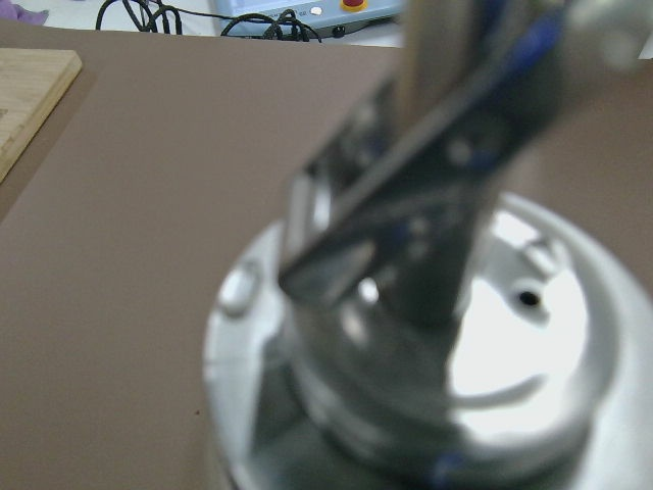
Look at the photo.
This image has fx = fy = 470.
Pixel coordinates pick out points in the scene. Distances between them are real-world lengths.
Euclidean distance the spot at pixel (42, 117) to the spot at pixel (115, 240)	14.9 cm
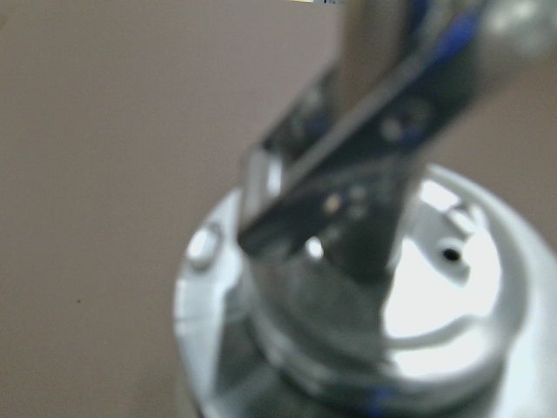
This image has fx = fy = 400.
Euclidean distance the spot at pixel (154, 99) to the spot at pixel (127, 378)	21.8 cm
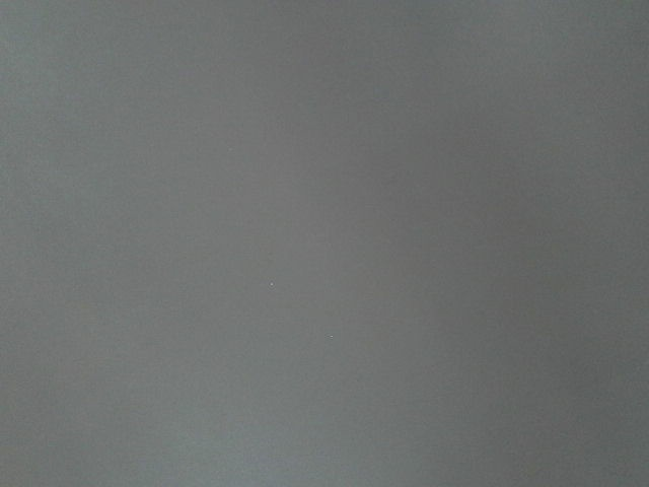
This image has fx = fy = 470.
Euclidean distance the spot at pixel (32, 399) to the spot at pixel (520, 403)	39.2 cm
